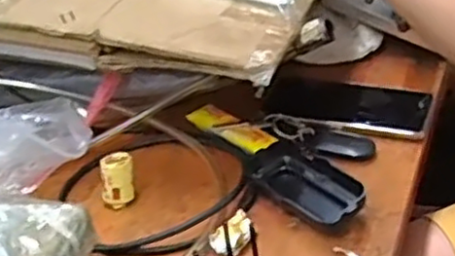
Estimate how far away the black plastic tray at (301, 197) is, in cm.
56.6
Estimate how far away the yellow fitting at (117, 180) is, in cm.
57.7
